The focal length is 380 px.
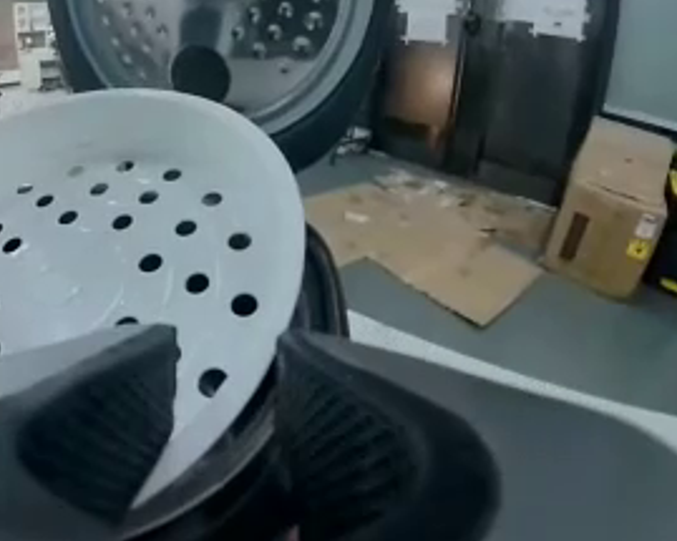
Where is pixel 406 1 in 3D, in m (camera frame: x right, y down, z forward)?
(0.621, -1.927, 2.418)

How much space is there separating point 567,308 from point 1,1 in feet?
28.499

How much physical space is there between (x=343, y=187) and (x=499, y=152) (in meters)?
1.173

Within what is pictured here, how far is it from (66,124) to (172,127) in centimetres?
10.7

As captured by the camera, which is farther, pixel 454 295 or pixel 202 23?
pixel 454 295

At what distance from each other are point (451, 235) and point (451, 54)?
1.360 meters

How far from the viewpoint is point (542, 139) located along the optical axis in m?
2.460

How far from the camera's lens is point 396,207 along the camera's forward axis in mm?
2341

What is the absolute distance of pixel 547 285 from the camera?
6.112 ft

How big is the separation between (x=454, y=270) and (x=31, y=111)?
6.114ft

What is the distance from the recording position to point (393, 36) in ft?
8.580

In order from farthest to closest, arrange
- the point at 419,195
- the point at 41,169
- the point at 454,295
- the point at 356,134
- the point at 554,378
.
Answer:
the point at 356,134 > the point at 419,195 > the point at 454,295 > the point at 554,378 > the point at 41,169

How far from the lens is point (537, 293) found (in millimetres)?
1807

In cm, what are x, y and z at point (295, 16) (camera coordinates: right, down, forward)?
(-1.9, -15.1, 19.5)

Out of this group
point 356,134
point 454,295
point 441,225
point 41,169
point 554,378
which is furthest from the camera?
point 356,134

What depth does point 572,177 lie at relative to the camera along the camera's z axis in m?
1.833

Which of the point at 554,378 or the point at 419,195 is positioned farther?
the point at 419,195

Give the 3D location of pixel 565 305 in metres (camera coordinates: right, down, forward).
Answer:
(1.021, 0.200, 1.755)

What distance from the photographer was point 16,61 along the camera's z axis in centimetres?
469.9

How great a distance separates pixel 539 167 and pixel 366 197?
125.3 cm

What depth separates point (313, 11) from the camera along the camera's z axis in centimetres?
19.1

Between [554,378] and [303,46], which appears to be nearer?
[303,46]

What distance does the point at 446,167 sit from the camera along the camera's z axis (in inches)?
115.28
